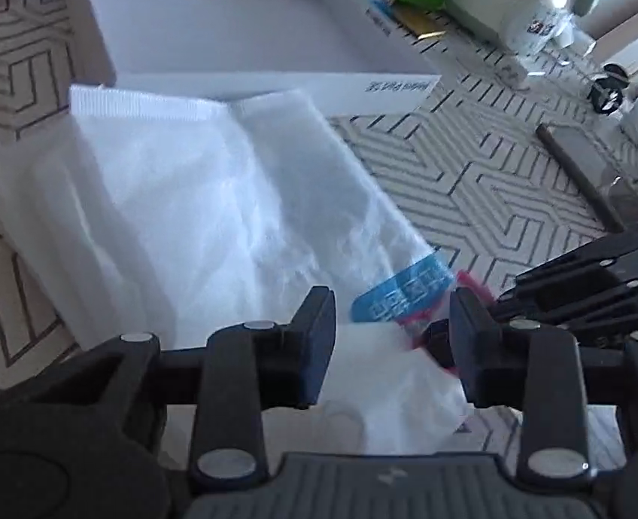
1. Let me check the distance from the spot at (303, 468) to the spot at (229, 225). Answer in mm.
203 mm.
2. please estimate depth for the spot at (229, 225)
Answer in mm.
258 mm.
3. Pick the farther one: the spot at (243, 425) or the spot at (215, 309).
The spot at (215, 309).
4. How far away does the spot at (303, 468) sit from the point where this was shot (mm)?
63 mm.
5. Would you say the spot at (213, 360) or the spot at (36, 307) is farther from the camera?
The spot at (36, 307).
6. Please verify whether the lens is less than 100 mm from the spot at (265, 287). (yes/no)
No.
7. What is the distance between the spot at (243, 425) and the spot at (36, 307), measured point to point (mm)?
192 mm.
